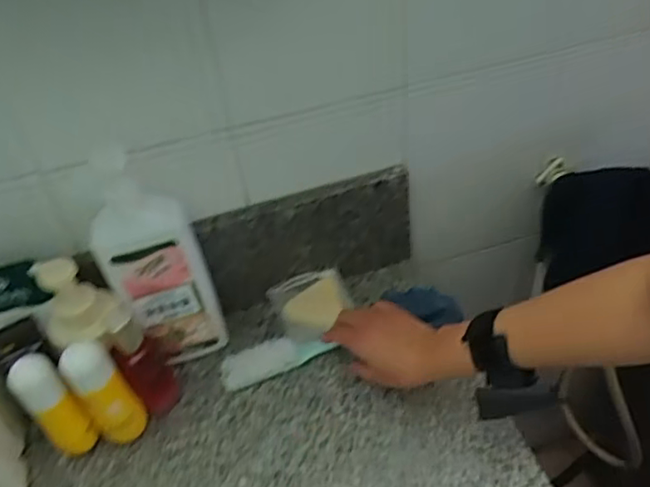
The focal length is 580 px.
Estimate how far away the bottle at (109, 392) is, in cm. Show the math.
Endpoints: (71, 344), (136, 439)
True size ≈ 12.1 cm
Apparent size = √((136 - 71)² + (439 - 344)²) = 115 px
Distance = focal length · true size / apparent size = 580 · 12.1 / 115 = 61.0 cm
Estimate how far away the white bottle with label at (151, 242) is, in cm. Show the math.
Endpoints: (103, 149), (194, 359)
True size ≈ 25.6 cm
Apparent size = √((194 - 103)² + (359 - 149)²) = 229 px
Distance = focal length · true size / apparent size = 580 · 25.6 / 229 = 64.8 cm
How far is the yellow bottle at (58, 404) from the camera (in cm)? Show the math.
Endpoints: (19, 359), (84, 453)
True size ≈ 12.1 cm
Apparent size = √((84 - 19)² + (453 - 359)²) = 114 px
Distance = focal length · true size / apparent size = 580 · 12.1 / 114 = 61.6 cm
